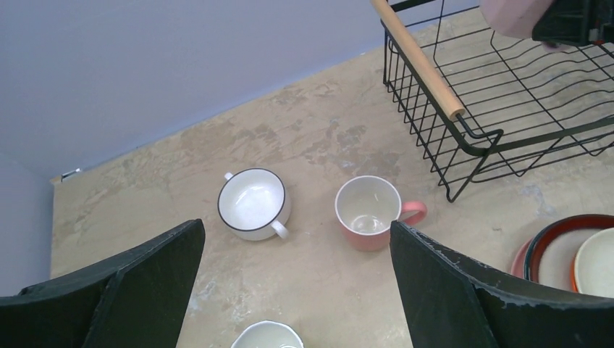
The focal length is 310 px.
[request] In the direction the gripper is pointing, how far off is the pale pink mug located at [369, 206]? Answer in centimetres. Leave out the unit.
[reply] 19.5
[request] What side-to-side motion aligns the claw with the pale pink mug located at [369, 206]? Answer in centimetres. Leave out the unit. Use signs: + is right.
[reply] +9.4
